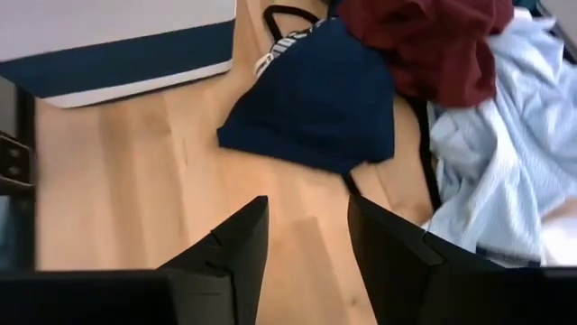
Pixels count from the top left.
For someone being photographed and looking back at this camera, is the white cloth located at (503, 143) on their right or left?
left
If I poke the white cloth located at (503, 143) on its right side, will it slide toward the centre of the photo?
yes
